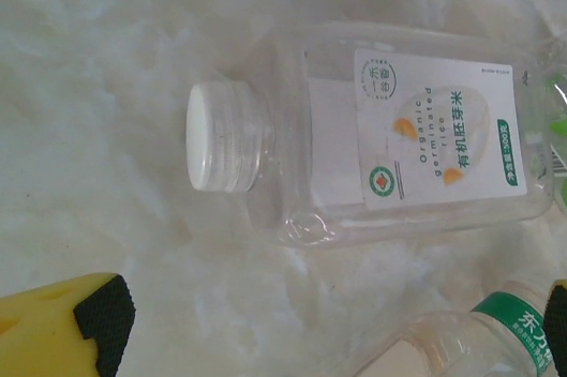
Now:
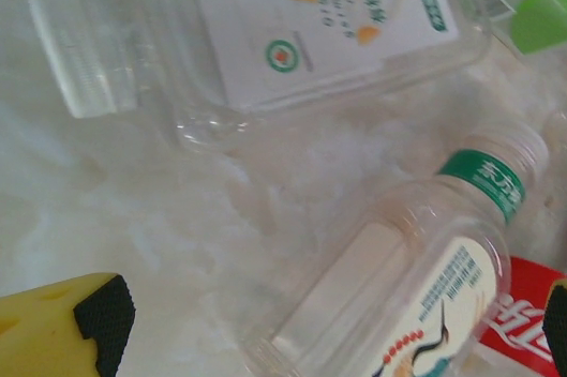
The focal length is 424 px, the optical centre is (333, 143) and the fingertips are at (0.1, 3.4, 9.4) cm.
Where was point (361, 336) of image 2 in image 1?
out of view
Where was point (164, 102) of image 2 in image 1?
[276, 196]
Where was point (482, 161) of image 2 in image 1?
[522, 309]
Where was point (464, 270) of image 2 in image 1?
out of view
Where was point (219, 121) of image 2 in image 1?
[317, 225]
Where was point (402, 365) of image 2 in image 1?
out of view
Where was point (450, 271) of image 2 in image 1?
out of view
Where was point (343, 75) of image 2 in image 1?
[426, 208]
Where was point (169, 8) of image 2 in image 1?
[306, 122]
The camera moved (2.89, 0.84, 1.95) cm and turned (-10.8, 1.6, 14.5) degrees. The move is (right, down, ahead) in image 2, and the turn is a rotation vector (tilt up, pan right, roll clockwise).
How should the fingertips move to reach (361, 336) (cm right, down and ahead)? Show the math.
Same point in image 1: out of view, so can't triangulate
Depth ≈ 14.2 cm
Right of the camera = (x − centre x) × depth / focal length = (361 − 333) × 14.2 / 424 = 0.9 cm
Down from the camera = (y − centre y) × depth / focal length = (336 − 143) × 14.2 / 424 = 6.5 cm
From the fingertips = (right, down, depth) − fingertips = (0.9, 6.5, 14.2) − (0.1, 3.4, 9.4) = (0.8, 3.1, 4.8) cm
Between the fingers? no
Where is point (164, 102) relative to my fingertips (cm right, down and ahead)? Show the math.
Same point in image 1: (276, 196)
Lens distortion: small
With the camera's turn undone = (276, 196) rotated by (10.8, -1.6, -14.5) degrees = (270, 131)
Parallax in x = 270 − 164 = 106 px
Pixels from centre = 270 − 333 = -63 px
Depth = (focal length × move right − pixels from centre × move ahead) / parallax = (424 × 2.89 − (-63) × 1.95) / 106 = (1225.36 − (-122.85)) / 106 = 1348.21 / 106 = 12.7 cm
Right of the camera = (x − centre x) × depth / focal length = (164 − 333) × 12.7 / 424 = -5.1 cm
Down from the camera = (y − centre y) × depth / focal length = (102 − 143) × 12.7 / 424 = -1.2 cm
From the fingertips = (right, down, depth) − fingertips = (-5.1, -1.2, 12.7) − (0.1, 3.4, 9.4) = (-5.2, -4.6, 3.3) cm
Between the fingers? no
